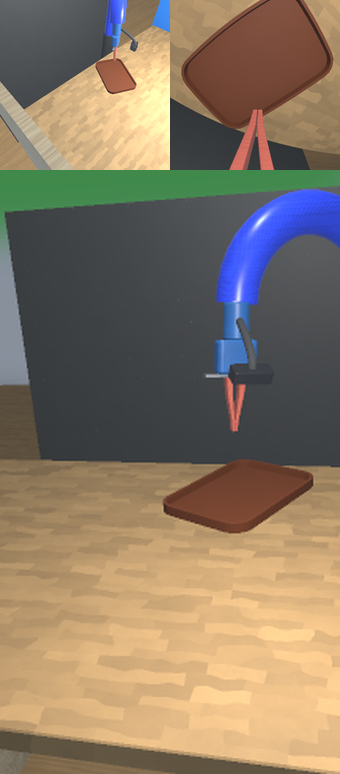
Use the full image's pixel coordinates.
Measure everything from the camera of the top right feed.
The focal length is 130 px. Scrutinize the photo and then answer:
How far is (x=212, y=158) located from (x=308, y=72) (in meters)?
0.562

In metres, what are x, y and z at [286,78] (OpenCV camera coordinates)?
(0.061, -0.013, 0.240)

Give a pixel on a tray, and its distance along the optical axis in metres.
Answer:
[258,60], 0.227 metres

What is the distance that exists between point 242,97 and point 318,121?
0.202m

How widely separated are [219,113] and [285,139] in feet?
0.601

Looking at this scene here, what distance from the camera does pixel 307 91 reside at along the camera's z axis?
254mm

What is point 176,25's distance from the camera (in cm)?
20.3

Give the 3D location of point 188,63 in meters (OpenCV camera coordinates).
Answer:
(-0.133, -0.039, 0.227)

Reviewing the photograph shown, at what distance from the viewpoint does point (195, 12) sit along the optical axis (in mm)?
194

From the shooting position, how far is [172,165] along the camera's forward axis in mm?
378

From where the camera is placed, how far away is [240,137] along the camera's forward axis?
0.726m

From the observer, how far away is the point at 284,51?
0.220 meters

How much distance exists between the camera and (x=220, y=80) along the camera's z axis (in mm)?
243

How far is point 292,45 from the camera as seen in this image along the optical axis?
8.46 inches
